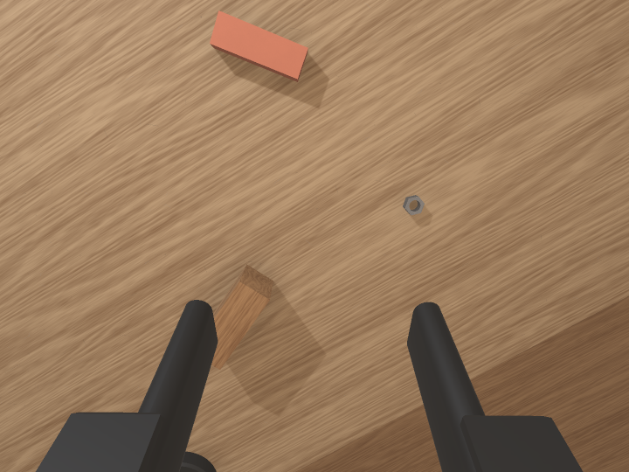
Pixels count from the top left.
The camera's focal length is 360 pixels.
### How far apart are the fingertips and the nut at (417, 209)? (in inches) Answer in JSON.
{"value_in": 12.7}

### Where does the block at (258, 46) sit laterally compared with the fingertips? (in inches) Answer in JSON. Use signs: + is right.
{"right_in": -2.1}

### What is the distance that the fingertips are from the block at (239, 311)? (in inches) Answer in JSON.
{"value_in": 11.1}

### How far would the fingers have to move in a straight line to touch the surface at (238, 323)? (in inches) Answer in JSON.
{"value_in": 11.4}

